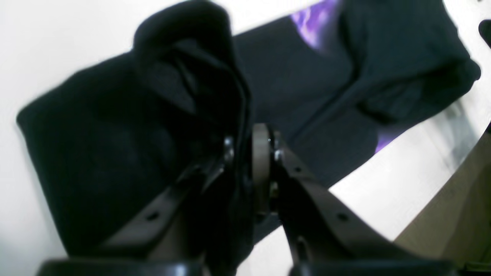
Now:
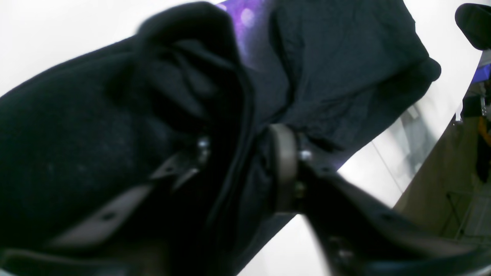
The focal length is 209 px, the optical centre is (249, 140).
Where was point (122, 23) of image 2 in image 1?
[243, 19]
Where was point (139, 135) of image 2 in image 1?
[258, 87]
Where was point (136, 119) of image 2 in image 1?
[257, 76]
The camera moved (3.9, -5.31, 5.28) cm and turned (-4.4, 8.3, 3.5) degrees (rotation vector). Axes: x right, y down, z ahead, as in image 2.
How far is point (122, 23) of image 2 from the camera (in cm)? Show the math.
In image 1: (243, 19)
Lens distortion: small
Without the rotation = (243, 19) rotated by (4.4, -8.3, -3.5) degrees = (203, -4)
Parallax in x = 203 - 122 = 81 px
Pixels from centre = 203 - 249 = -46 px
Depth = (focal length * move right - pixels from centre * move ahead) / parallax = (209 * 3.9 - (-46) * 5.28) / 81 = (815.1 - (-242.88)) / 81 = 1057.98 / 81 = 13.1 cm
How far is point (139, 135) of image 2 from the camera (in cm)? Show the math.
In image 1: (258, 87)
Lens distortion: small
Without the rotation = (258, 87) rotated by (4.4, -8.3, -3.5) degrees = (224, 70)
Parallax in x = 224 - 139 = 85 px
Pixels from centre = 224 - 249 = -25 px
Depth = (focal length * move right - pixels from centre * move ahead) / parallax = (209 * 3.9 - (-25) * 5.28) / 85 = (815.1 - (-132)) / 85 = 947.1 / 85 = 11.1 cm
